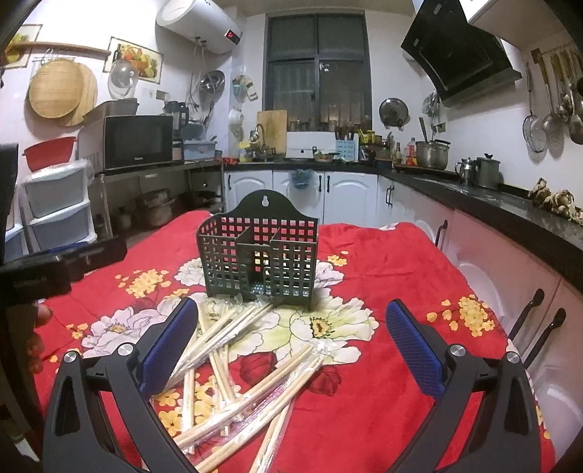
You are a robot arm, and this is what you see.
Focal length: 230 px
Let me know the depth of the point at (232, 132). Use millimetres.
2102
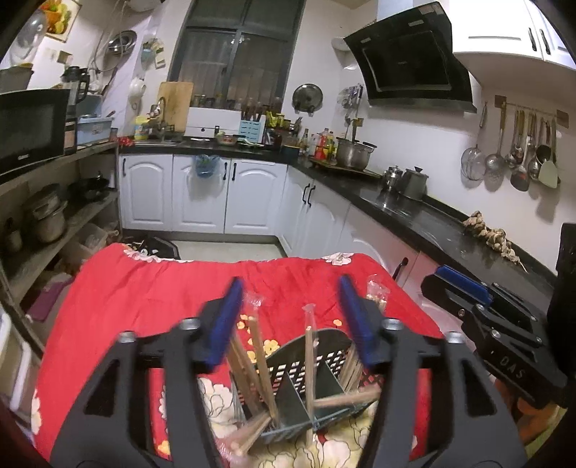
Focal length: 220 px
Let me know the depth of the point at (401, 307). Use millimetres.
466
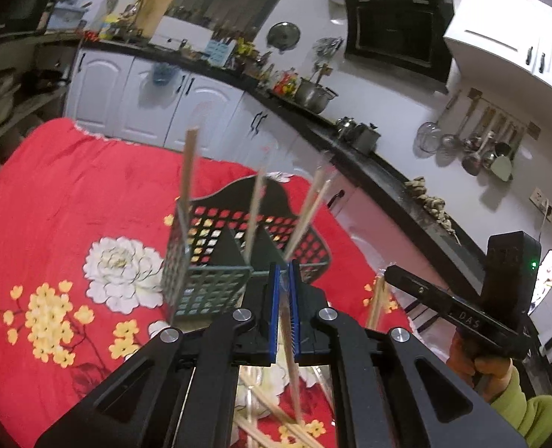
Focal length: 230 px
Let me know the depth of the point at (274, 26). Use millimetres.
1501
